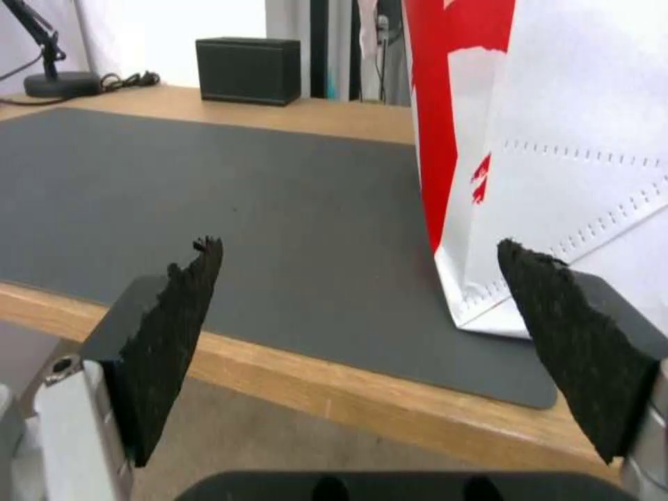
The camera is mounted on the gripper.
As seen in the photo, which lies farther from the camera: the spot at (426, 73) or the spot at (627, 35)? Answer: the spot at (426, 73)
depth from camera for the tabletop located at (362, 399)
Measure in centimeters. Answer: approx. 21.0 cm
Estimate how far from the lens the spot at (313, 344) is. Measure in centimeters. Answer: approx. 23.2 cm
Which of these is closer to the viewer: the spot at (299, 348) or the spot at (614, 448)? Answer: the spot at (614, 448)
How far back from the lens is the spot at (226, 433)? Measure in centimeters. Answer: approx. 116.8 cm
